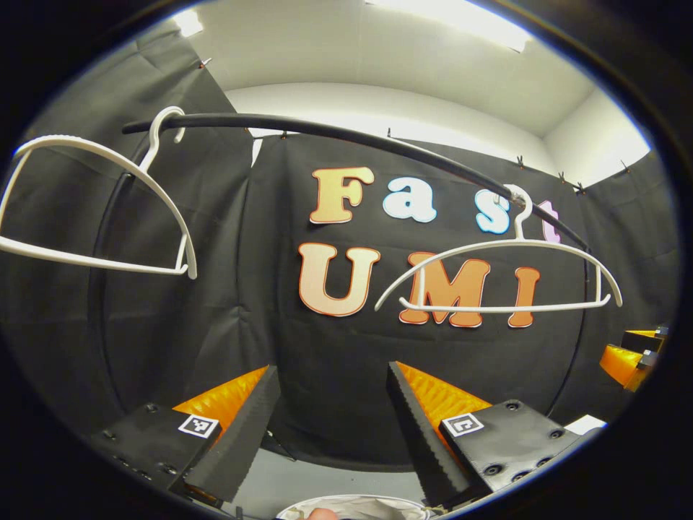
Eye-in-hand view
Prompt: Looking at this photo, what's the depth of the point at (195, 248)?
Response: 28.0 inches

Prompt: The black rail at (341, 133) is how far from the camera?
Response: 8.3 inches

Prompt: i need the depth for the point at (347, 361)
Response: 33.7 inches

Prompt: Which one's nearer, the point at (305, 404) or the point at (266, 200)?
Response: the point at (305, 404)

Prompt: If I'm looking through this camera, how far away is the point at (328, 269)?
Response: 38.0 inches

